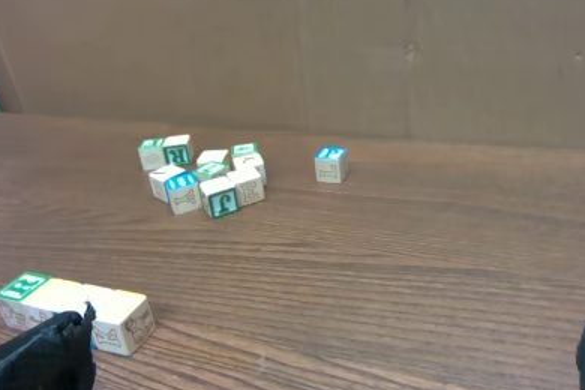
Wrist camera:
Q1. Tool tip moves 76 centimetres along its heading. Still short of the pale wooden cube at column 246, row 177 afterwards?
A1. No

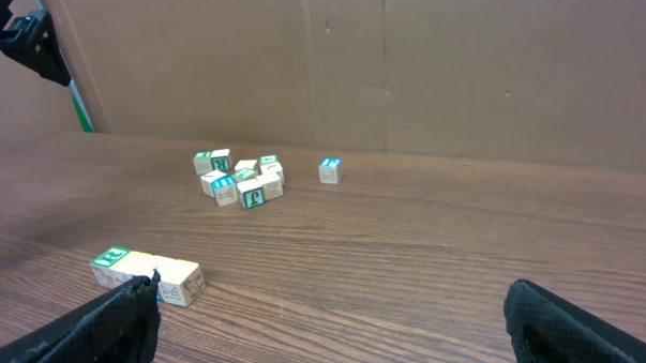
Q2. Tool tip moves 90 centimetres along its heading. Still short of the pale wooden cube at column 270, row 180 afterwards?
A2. No

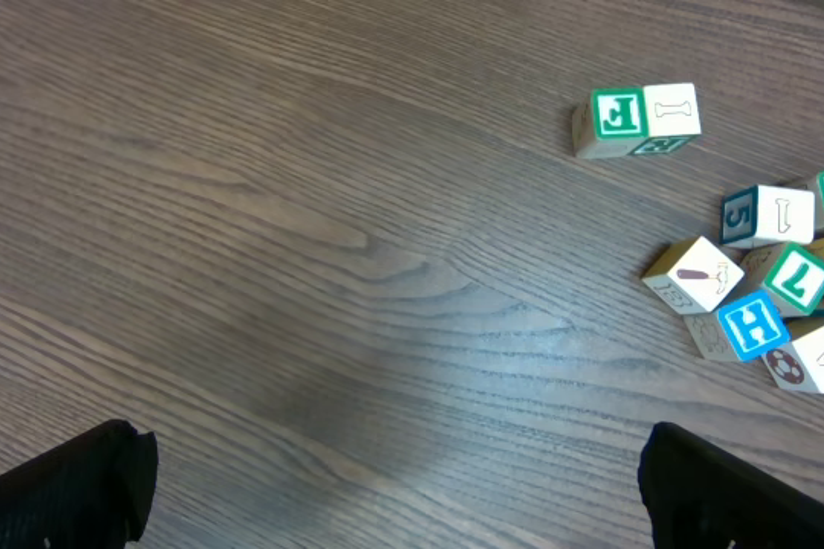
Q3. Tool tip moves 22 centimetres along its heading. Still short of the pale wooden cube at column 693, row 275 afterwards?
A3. No

